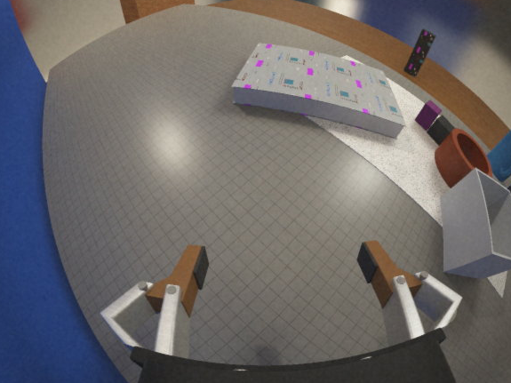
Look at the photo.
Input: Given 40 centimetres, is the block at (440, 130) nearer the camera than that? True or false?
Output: True
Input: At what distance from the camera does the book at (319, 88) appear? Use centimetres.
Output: 24.8
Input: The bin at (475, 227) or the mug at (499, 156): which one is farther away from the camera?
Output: mug
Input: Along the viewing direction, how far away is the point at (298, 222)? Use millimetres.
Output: 190
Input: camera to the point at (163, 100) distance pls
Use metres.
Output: 0.279
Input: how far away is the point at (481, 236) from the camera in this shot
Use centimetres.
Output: 11.5
